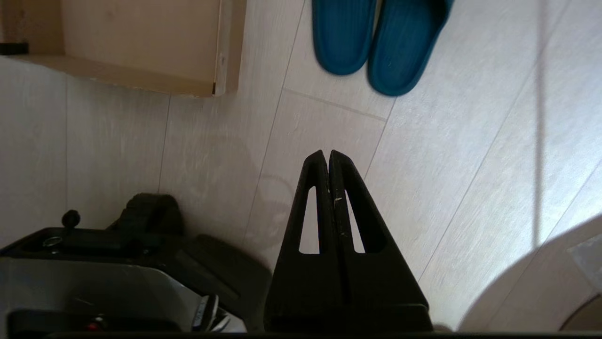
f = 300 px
The distance between the lens and the spot at pixel x=449, y=277 is 69.3 centimetres.
The depth of the spot at pixel x=145, y=186 is 67.0 centimetres.
The estimated distance from the spot at pixel x=38, y=259 to the spot at pixel x=145, y=186 is 26.5 centimetres.
Comparing how far the spot at pixel x=38, y=259 and the spot at pixel x=502, y=25 are from the camera, the farther is the spot at pixel x=502, y=25.
The picture puts the spot at pixel x=231, y=205 at a depth of 67.0 centimetres.
